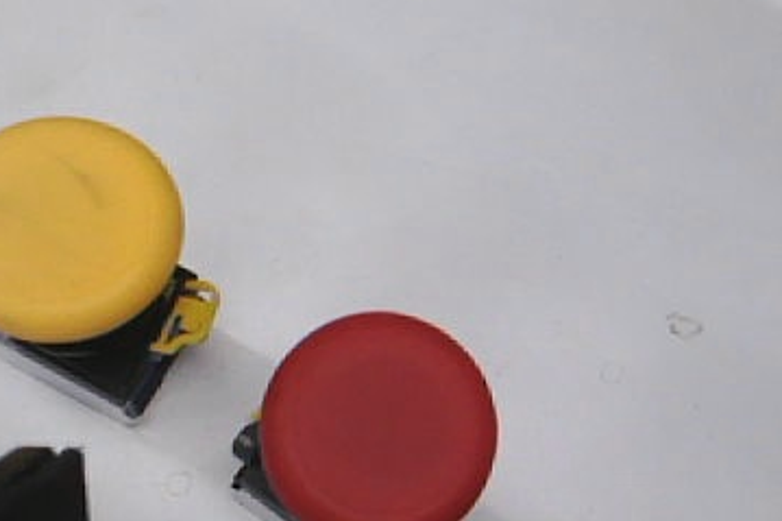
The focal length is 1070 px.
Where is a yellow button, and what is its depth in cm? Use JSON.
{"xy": [59, 216], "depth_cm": 17.2}
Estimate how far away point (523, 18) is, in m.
0.293
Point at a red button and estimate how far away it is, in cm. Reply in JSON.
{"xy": [380, 421], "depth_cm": 17.1}
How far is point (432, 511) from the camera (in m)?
0.168
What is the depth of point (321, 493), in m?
0.165
